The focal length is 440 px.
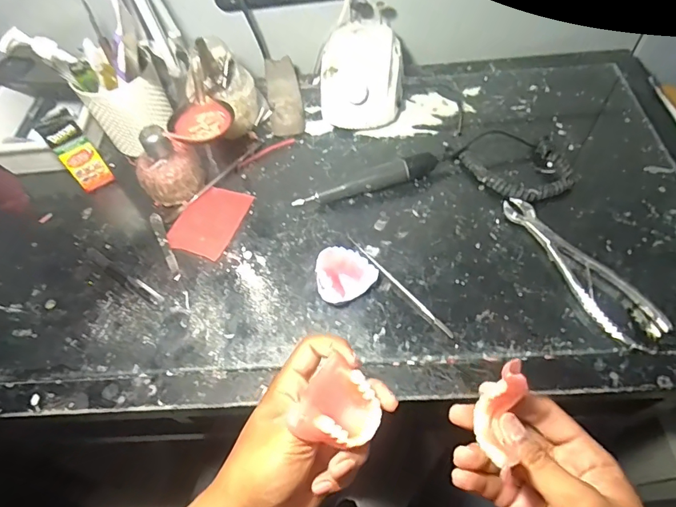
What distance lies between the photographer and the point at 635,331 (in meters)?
0.419

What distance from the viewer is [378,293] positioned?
1.517ft

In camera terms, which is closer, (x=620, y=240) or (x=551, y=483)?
(x=551, y=483)

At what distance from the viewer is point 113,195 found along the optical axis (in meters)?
0.558

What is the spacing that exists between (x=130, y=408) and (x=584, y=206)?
0.526m

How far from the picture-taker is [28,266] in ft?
1.670

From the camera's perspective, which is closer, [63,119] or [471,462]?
[471,462]

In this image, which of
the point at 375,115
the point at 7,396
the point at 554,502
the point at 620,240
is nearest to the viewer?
the point at 554,502

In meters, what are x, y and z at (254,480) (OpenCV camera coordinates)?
(-0.055, 0.150, 0.288)

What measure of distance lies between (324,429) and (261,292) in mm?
207

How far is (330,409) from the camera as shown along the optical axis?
307 mm

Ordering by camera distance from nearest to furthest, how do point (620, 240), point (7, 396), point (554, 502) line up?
1. point (554, 502)
2. point (7, 396)
3. point (620, 240)

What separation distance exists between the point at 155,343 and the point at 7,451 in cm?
60.4

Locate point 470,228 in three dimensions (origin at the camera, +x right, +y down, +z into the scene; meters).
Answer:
(0.150, -0.028, 0.494)

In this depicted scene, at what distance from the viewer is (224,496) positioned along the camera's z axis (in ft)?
0.960

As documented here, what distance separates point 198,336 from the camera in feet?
1.465

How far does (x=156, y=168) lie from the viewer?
508mm

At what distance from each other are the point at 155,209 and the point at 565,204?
488 mm

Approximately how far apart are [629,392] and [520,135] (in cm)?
33.1

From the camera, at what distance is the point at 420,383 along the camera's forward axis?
1.348ft

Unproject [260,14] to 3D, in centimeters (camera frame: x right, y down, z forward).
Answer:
(-10.7, -33.1, 60.6)

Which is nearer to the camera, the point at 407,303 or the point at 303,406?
the point at 303,406

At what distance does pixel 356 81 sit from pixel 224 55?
173mm
